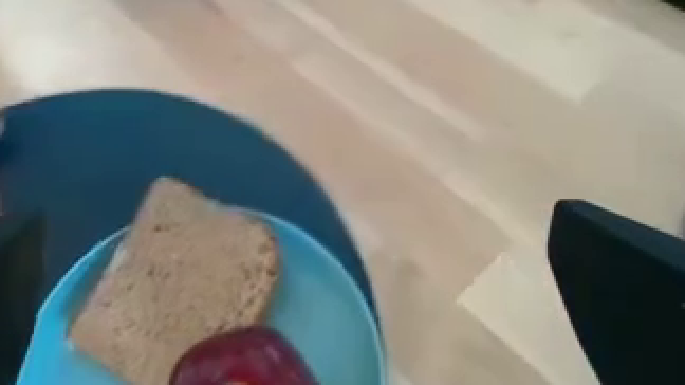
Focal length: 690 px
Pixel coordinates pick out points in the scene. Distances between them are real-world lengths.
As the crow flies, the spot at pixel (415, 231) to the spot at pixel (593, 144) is 114mm.
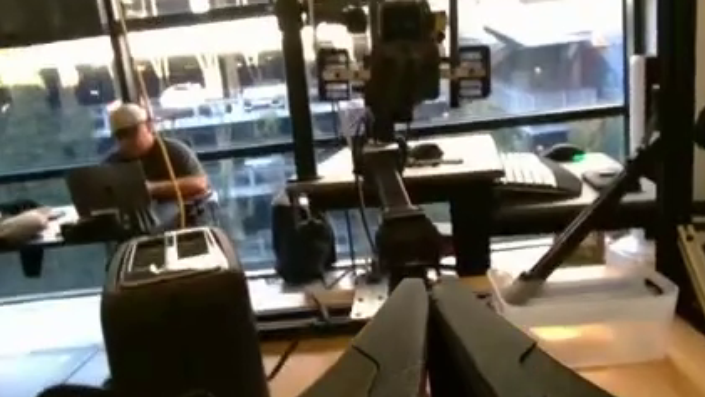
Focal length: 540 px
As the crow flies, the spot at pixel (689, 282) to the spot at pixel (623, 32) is 3206mm.
